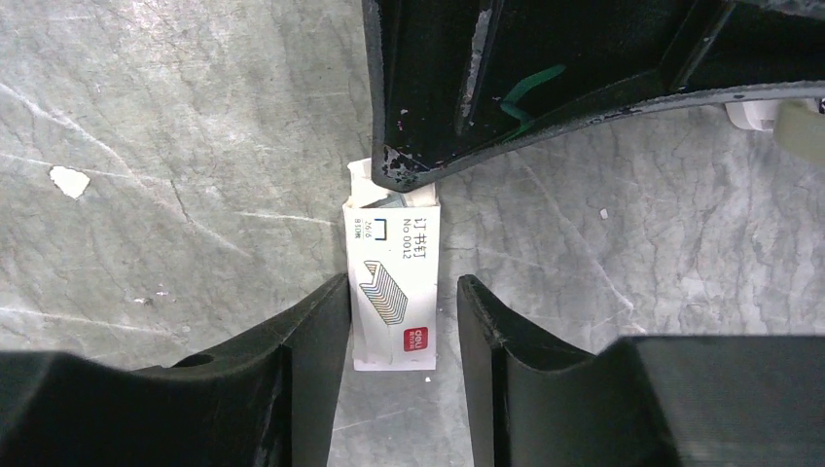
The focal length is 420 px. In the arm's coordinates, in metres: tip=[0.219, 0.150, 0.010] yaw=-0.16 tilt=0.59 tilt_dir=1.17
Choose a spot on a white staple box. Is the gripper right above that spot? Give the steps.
White staple box: at (394, 287)
Spot straight below the gripper: (403, 284)
Offset right in the image ≈ -0.005 m
Offset up in the image ≈ 0.003 m
Image right, in the arm's axes = (cos(yaw), sin(yaw)) = (cos(-0.16), sin(-0.16)) = (0.987, -0.159)
Image up, in the arm's axes = (-sin(yaw), cos(yaw)) = (0.159, 0.987)
Move = offset right × image right + offset up × image up = -0.005 × (0.987, -0.159) + 0.003 × (0.159, 0.987) = (-0.004, 0.004) m
Goal = tip + move = (0.219, 0.150) + (-0.004, 0.004) = (0.215, 0.154) m
Distance to move = √((-0.004)² + 0.004²) = 0.006 m
Lined up (within 0.02 m)? 0.006 < 0.02, so yes
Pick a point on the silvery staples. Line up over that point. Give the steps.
Silvery staples: at (388, 201)
Spot straight below the gripper: (403, 284)
Offset right in the image ≈ -0.005 m
Offset up in the image ≈ 0.032 m
Image right, in the arm's axes = (cos(yaw), sin(yaw)) = (cos(-0.16), sin(-0.16)) = (0.987, -0.159)
Image up, in the arm's axes = (-sin(yaw), cos(yaw)) = (0.159, 0.987)
Move = offset right × image right + offset up × image up = -0.005 × (0.987, -0.159) + 0.032 × (0.159, 0.987) = (0.000, 0.032) m
Goal = tip + move = (0.219, 0.150) + (0.000, 0.032) = (0.219, 0.182) m
Distance to move = √(0.000² + 0.032²) = 0.032 m
Lined up to begin with (within 0.02 m)? 0.032 ≥ 0.02, so no
